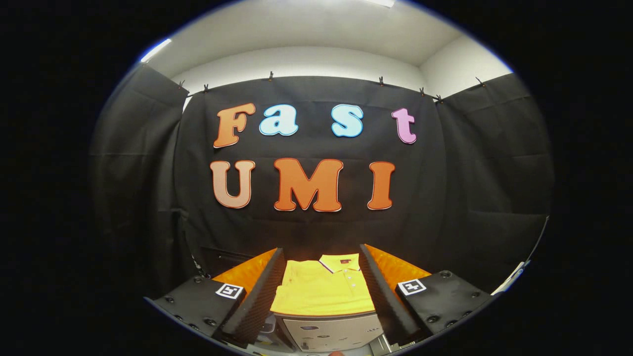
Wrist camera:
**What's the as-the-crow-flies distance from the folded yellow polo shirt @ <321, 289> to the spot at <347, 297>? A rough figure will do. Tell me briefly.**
It's about 8 centimeters.

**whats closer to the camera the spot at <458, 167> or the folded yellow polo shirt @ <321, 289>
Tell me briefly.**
Going with the folded yellow polo shirt @ <321, 289>.

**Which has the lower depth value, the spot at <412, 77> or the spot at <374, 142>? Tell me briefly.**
It looks like the spot at <374, 142> is nearer.

